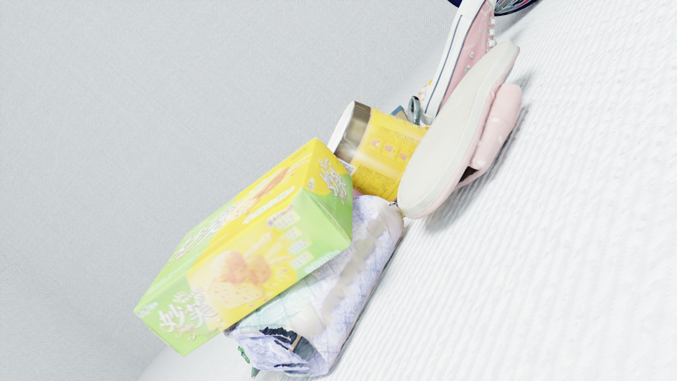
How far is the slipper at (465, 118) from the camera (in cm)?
50.4
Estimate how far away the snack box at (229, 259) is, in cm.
49.5
